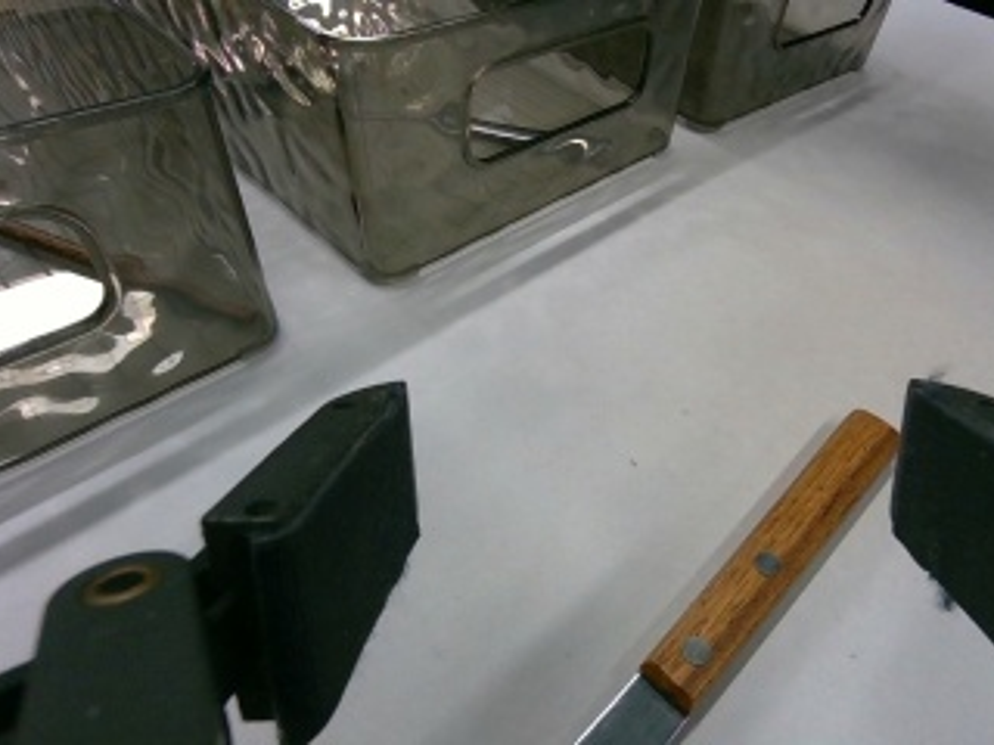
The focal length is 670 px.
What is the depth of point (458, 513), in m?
0.161
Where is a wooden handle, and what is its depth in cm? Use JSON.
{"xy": [697, 650], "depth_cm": 13.6}
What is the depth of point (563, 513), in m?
0.164
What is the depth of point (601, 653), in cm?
14.3
